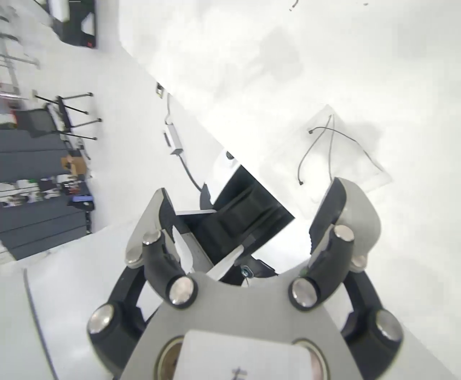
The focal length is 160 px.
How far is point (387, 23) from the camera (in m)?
0.151
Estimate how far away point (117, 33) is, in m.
1.711
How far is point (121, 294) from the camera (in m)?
0.068
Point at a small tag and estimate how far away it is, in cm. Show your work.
Location: (209, 355)
Edge pixels: (179, 355), (309, 355)
Size in pixels = 309 - 179 = 130 px
Physical size: about 3.7 cm
Depth = focal length * physical size / size in pixels = 160 * 3.7 / 130 = 4.6 cm
